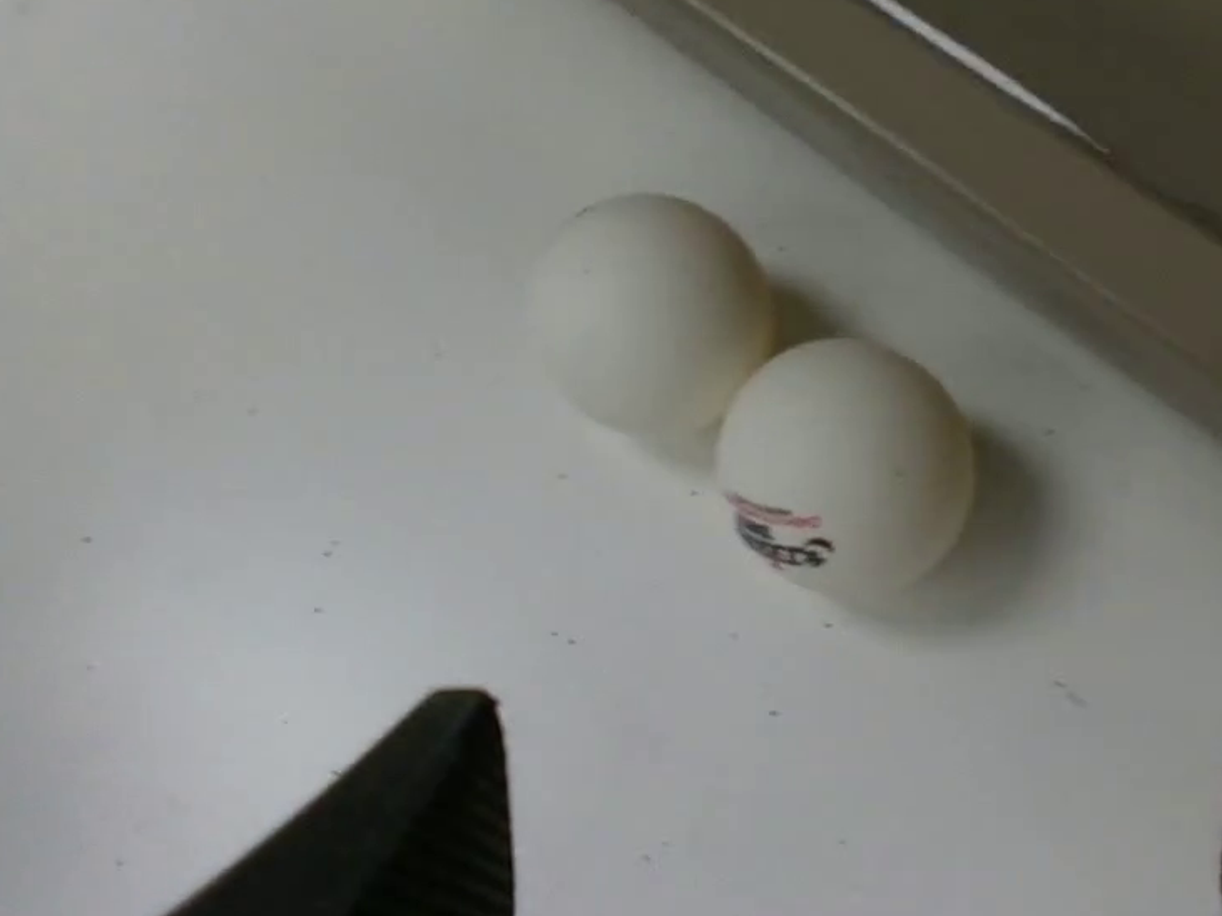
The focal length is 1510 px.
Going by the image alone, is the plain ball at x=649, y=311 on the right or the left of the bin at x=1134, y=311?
left
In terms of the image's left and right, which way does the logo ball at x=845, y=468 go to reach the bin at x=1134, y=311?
right
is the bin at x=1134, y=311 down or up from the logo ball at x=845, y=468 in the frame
up
